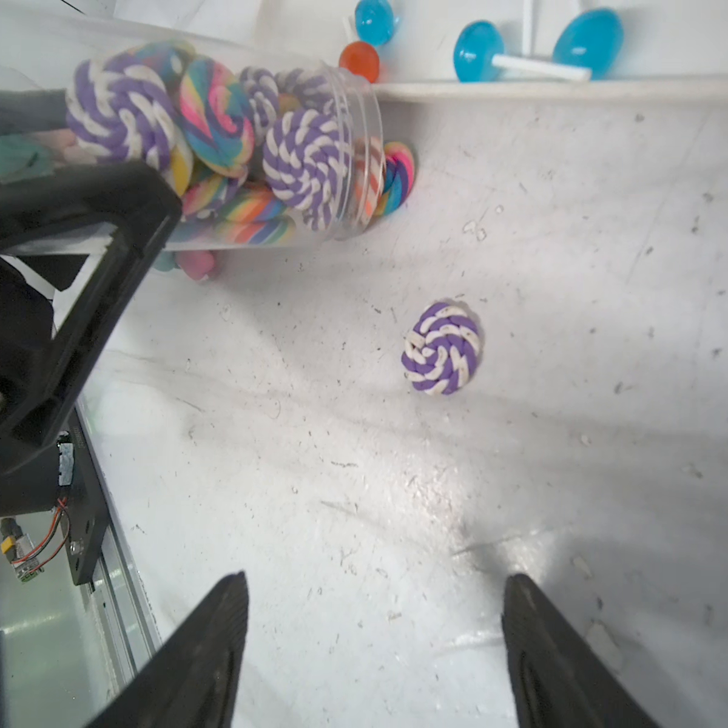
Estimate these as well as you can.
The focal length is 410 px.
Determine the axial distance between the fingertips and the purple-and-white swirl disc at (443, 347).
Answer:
48 millimetres from the fingertips.
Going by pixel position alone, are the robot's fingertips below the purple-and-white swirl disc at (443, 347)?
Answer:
Yes.
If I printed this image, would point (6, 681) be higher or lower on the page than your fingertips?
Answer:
In the image, point (6, 681) appears lower than the fingertips.
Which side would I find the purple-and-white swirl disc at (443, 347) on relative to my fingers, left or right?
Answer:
Easy: right.
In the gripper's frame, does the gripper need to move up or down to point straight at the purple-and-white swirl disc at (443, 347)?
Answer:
Move up.
